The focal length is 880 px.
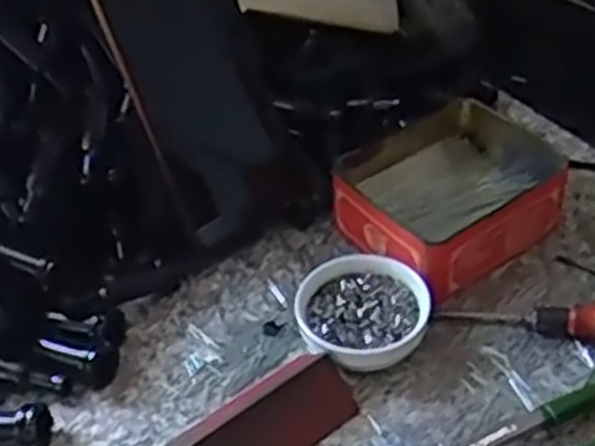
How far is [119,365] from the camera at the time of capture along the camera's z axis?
1.621 ft

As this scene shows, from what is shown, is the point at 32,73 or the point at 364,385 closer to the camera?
the point at 364,385

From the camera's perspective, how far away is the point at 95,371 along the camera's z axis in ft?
1.559

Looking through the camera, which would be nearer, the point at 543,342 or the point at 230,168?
the point at 543,342

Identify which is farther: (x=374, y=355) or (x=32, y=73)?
(x=32, y=73)

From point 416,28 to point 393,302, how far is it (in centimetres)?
31.1

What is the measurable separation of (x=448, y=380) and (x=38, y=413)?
0.696ft

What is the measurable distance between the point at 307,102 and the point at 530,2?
23.8cm

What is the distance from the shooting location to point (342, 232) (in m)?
0.561

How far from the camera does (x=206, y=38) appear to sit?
527 millimetres

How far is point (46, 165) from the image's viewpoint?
535mm

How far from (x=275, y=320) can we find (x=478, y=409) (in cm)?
13.0

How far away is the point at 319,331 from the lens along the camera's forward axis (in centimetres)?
47.7

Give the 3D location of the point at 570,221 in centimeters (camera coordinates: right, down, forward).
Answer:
(18.0, -0.1, 56.2)

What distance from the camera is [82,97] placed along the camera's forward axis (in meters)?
0.558

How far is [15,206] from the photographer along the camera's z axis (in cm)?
52.2

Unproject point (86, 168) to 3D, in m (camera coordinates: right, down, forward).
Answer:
(-0.122, -0.031, 0.538)

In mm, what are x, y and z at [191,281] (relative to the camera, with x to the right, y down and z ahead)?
(-62, 36, 538)

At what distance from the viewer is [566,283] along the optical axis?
0.521 meters

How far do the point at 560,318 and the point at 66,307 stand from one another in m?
0.277

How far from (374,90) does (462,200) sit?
0.358 ft
